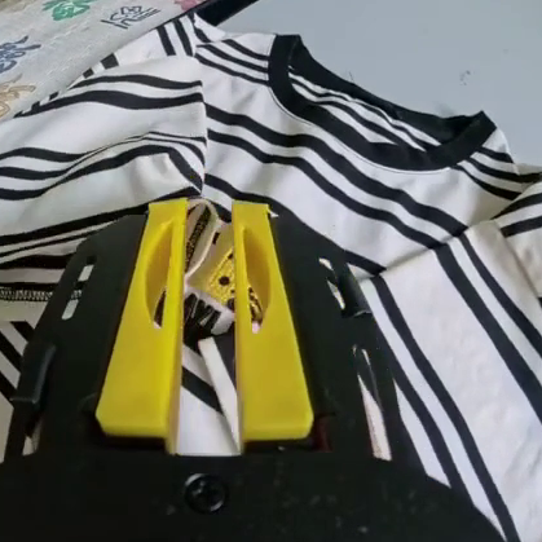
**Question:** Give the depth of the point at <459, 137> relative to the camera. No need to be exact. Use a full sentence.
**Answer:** From where the picture was taken, the point at <459, 137> is about 26 cm away.

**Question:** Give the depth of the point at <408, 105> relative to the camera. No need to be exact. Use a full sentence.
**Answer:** From where the picture was taken, the point at <408, 105> is about 28 cm away.

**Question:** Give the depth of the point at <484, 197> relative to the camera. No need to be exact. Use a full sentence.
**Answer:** From where the picture was taken, the point at <484, 197> is about 24 cm away.

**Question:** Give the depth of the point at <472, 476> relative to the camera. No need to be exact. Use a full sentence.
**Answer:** From where the picture was taken, the point at <472, 476> is about 16 cm away.

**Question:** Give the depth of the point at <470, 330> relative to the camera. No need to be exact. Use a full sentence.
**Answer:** From where the picture was taken, the point at <470, 330> is about 20 cm away.

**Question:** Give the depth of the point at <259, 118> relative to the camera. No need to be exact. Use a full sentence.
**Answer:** From where the picture was taken, the point at <259, 118> is about 25 cm away.

